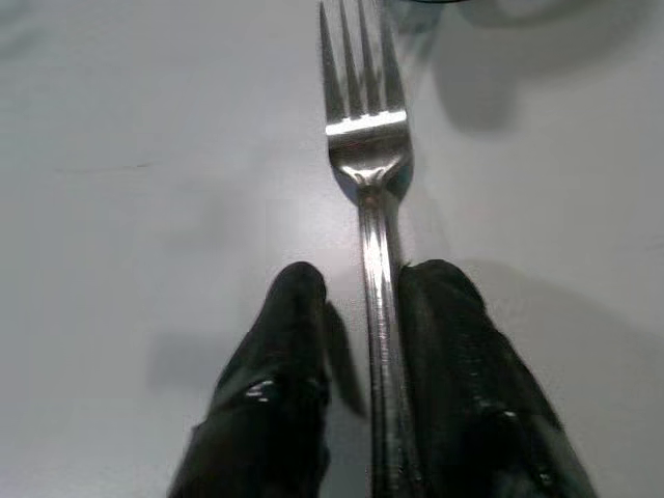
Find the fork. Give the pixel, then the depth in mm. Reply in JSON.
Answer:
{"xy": [363, 156], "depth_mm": 113}

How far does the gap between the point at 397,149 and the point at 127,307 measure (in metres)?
0.090

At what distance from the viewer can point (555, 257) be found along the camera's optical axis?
0.341 ft

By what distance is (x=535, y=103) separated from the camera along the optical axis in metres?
0.119

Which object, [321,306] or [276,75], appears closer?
[321,306]

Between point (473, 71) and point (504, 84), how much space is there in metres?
0.010

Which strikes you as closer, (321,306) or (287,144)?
(321,306)

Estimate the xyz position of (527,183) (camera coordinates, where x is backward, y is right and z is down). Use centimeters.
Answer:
(-11.2, 5.1, -1.7)

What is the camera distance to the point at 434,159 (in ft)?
0.393

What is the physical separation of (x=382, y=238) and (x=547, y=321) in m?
0.043

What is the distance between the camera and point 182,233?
128 mm

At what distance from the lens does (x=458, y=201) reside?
114 millimetres

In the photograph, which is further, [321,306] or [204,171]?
[204,171]

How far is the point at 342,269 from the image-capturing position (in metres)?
0.115

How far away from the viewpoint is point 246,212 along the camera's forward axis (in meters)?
0.126

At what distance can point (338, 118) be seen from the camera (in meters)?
0.119

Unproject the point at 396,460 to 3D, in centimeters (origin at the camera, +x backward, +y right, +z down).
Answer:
(-7.8, 1.1, 3.9)

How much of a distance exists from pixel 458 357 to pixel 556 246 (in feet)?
0.180
